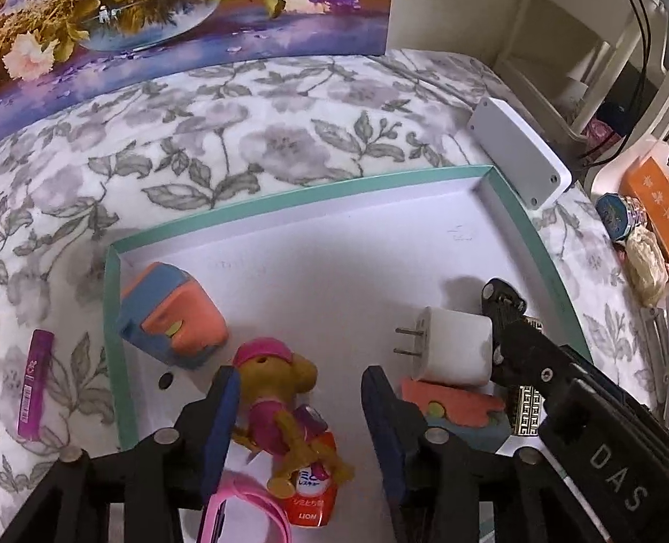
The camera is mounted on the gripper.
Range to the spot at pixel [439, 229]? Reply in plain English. Around 0.237 m.
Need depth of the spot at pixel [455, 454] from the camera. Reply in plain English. Roughly 0.066 m from the viewpoint.
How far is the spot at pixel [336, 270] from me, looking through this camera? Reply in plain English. 0.211 m or so.
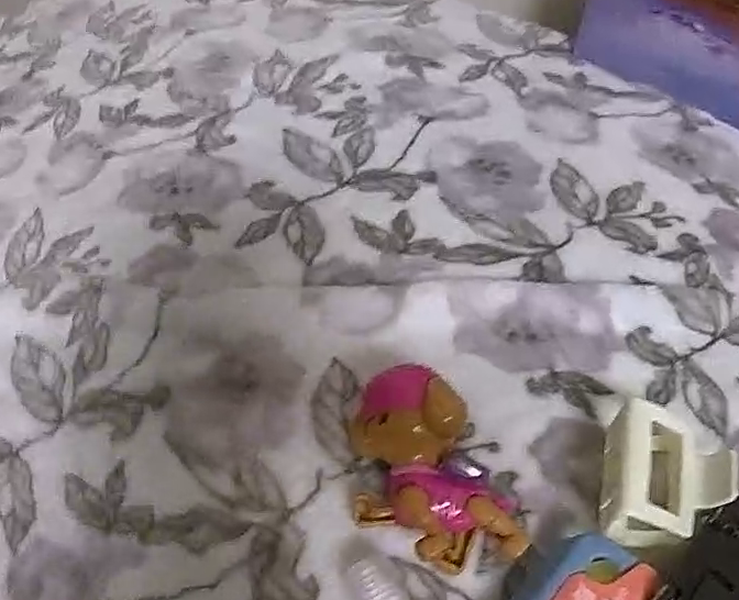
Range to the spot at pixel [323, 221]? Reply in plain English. Around 0.345 m.
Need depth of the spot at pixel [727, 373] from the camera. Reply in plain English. Roughly 0.286 m from the viewpoint.
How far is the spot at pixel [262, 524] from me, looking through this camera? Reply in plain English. 0.243 m or so.
